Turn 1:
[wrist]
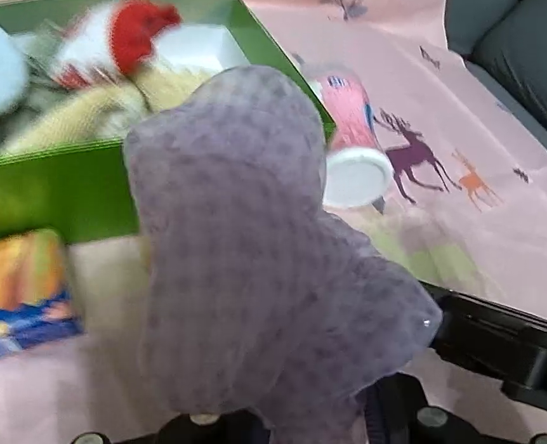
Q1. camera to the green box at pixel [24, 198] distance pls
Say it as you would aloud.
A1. Fifteen centimetres

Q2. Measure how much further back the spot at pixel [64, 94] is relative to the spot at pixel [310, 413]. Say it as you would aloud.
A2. Eight centimetres

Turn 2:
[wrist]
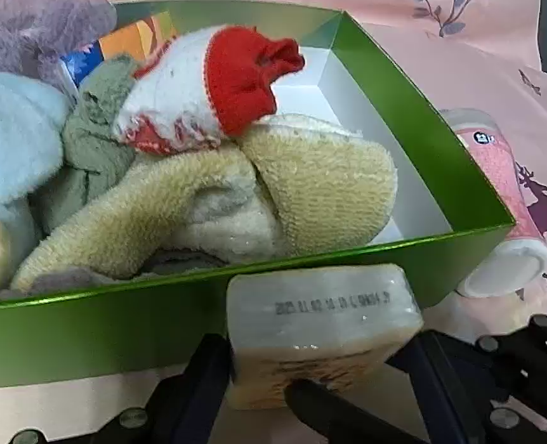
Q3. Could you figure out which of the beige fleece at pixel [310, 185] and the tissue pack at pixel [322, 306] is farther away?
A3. The beige fleece

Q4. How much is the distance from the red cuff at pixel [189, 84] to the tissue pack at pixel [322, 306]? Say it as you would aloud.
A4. Eight centimetres

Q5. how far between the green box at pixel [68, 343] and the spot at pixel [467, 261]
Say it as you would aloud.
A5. Fifteen centimetres

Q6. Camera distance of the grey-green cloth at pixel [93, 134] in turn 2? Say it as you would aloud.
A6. Fourteen centimetres

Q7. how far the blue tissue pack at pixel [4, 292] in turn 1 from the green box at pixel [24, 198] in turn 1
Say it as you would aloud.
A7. Four centimetres

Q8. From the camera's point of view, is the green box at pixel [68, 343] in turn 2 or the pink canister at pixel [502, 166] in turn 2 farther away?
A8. The pink canister

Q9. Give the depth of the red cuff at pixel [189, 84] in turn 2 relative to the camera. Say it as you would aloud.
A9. Eleven centimetres

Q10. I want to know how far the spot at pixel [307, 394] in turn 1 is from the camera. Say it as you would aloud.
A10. Ten centimetres

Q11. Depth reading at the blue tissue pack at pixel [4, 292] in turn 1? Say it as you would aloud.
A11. Fourteen centimetres

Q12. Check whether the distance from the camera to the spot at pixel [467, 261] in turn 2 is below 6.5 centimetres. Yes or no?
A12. No

